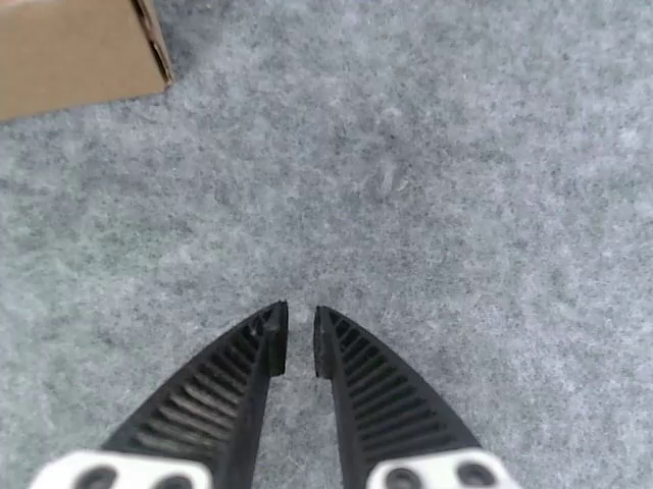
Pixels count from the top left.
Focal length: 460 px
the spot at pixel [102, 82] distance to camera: 178 mm
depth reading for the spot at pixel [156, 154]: 196 mm
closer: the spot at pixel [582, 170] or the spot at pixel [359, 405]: The spot at pixel [359, 405]
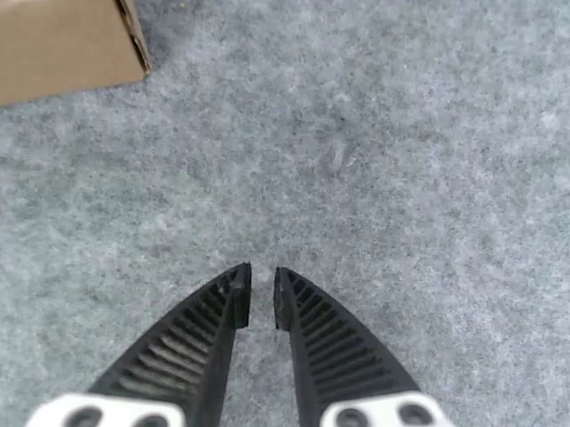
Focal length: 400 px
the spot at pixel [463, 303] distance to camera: 209 mm
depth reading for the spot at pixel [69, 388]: 182 mm
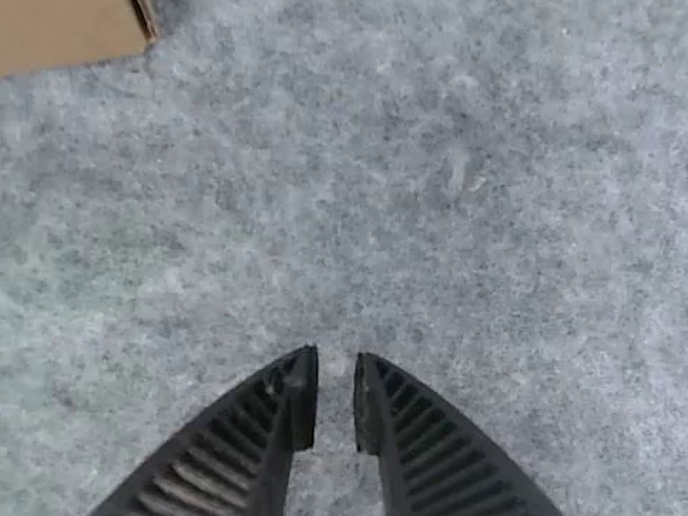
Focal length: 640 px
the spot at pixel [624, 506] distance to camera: 201 mm
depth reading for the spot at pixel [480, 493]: 93 mm
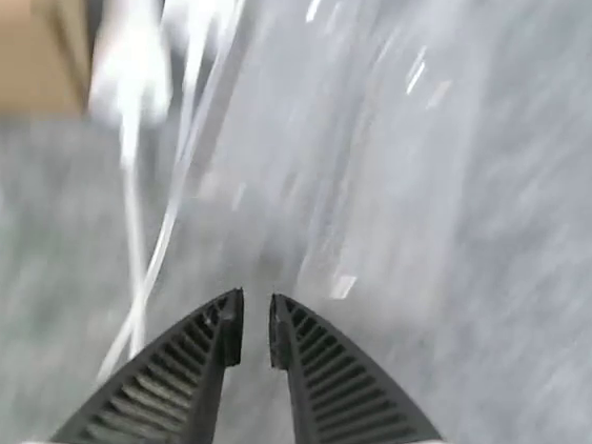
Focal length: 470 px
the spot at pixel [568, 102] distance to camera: 194 mm
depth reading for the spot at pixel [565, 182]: 186 mm
